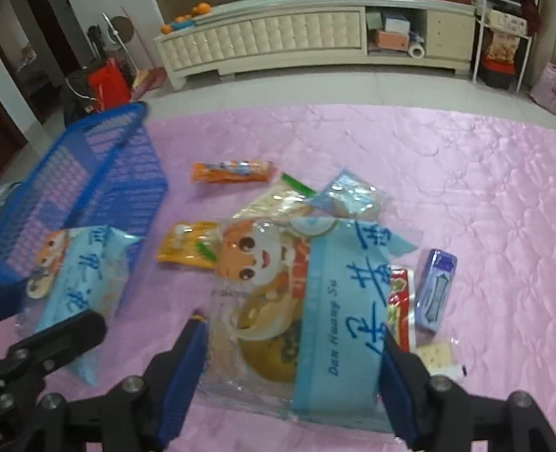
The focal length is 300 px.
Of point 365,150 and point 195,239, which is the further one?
point 365,150

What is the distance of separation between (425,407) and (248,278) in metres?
0.071

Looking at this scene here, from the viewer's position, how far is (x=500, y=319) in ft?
0.725

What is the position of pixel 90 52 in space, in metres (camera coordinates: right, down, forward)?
(-2.102, -1.986, 2.488)

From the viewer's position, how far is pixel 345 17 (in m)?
1.201

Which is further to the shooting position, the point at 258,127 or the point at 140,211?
the point at 258,127

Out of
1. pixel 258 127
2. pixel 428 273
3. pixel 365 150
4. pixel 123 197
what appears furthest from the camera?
pixel 258 127

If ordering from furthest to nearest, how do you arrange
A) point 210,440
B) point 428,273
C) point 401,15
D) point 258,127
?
point 401,15 → point 258,127 → point 428,273 → point 210,440

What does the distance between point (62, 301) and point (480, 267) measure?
1.130ft

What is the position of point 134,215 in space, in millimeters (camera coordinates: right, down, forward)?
(-169, -15, 328)

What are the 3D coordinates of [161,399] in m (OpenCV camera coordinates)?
(-0.030, 0.043, 0.063)

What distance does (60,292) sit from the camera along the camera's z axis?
11.9cm

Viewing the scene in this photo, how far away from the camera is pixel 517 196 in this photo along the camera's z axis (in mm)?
297

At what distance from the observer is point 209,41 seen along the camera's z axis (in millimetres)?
1397

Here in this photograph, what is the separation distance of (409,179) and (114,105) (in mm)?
2034

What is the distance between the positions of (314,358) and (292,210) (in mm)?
253

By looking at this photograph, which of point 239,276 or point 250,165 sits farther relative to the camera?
point 250,165

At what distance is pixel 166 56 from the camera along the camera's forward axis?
1.485m

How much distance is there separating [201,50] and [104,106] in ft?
2.623

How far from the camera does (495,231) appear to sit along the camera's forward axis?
0.277m

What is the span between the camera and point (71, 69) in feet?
8.575

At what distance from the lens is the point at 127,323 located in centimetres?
29.2

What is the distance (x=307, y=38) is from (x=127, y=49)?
4.355 feet
